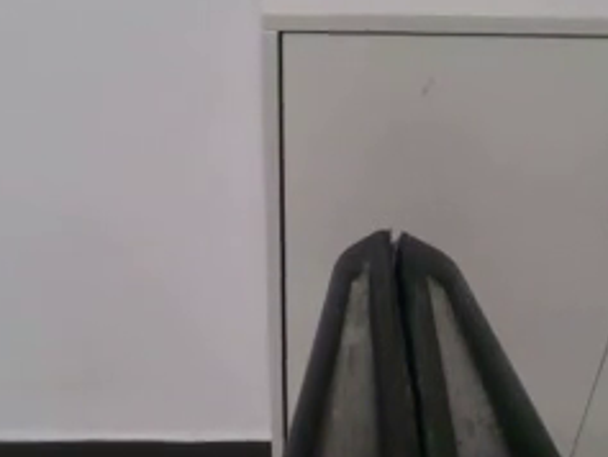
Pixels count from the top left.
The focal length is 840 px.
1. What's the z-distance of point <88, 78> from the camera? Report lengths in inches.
34.6 in
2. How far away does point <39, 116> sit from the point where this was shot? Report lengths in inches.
35.6 in
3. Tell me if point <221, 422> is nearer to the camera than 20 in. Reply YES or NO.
NO
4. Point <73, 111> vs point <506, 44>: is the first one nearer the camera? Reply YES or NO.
NO
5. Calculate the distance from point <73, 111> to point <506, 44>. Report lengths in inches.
20.6 in
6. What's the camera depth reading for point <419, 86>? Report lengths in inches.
21.4 in
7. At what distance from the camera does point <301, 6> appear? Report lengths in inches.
20.4 in
